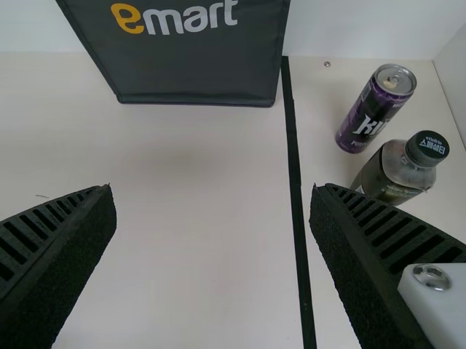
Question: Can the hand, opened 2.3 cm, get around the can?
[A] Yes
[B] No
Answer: [B] No

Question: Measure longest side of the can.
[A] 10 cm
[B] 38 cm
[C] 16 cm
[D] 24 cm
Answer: [C] 16 cm

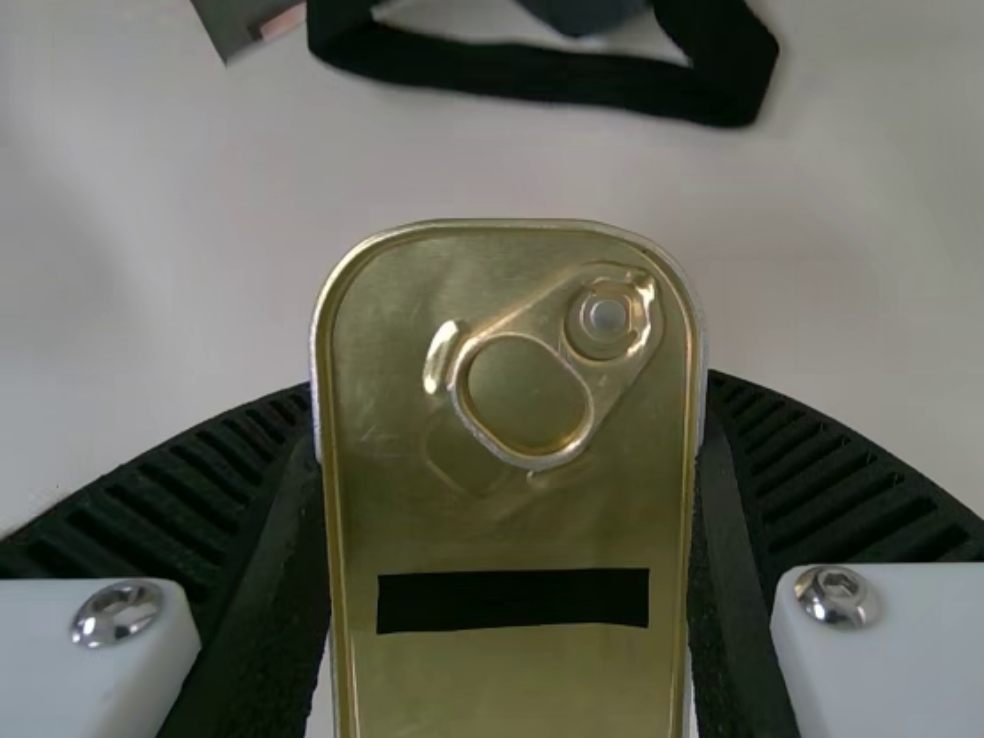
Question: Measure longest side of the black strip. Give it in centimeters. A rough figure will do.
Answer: 4 cm.

